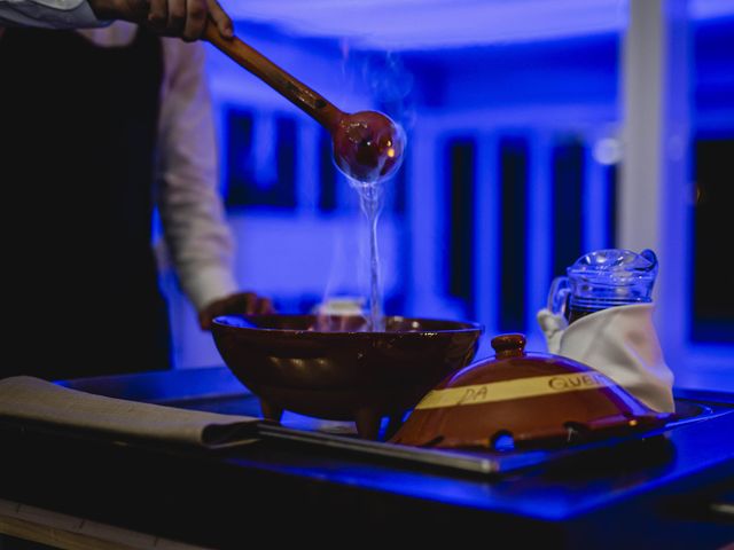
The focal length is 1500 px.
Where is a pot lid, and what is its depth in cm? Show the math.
Pixel: (524, 403)
Opposite edges: (414, 408), (669, 415)
Size in the image = sqrt((669 - 414)**2 + (415 - 408)**2) = 255 px
Real size ~ 23.0 cm
Depth = focal length * real size / size in the image = 1500 * 23.0 / 255 = 135.3 cm
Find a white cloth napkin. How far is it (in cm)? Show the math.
Pixel: (616, 350)
Opposite edges: (541, 309), (672, 382)
Size in the image = sqrt((672 - 541)**2 + (382 - 309)**2) = 150 px
Real size ~ 15.4 cm
Depth = focal length * real size / size in the image = 1500 * 15.4 / 150 = 154.0 cm
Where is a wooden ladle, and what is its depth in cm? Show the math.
Pixel: (346, 131)
Opposite edges: (207, 28), (397, 167)
Size in the image = sqrt((397 - 207)**2 + (167 - 28)**2) = 235 px
Real size ~ 25.5 cm
Depth = focal length * real size / size in the image = 1500 * 25.5 / 235 = 162.8 cm
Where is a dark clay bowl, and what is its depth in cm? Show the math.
Pixel: (343, 363)
Opposite edges: (224, 359), (467, 363)
Size in the image = sqrt((467 - 224)**2 + (363 - 359)**2) = 243 px
Real size ~ 24.5 cm
Depth = focal length * real size / size in the image = 1500 * 24.5 / 243 = 151.2 cm
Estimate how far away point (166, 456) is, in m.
1.352
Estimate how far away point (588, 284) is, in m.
1.588
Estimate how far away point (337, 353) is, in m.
1.475
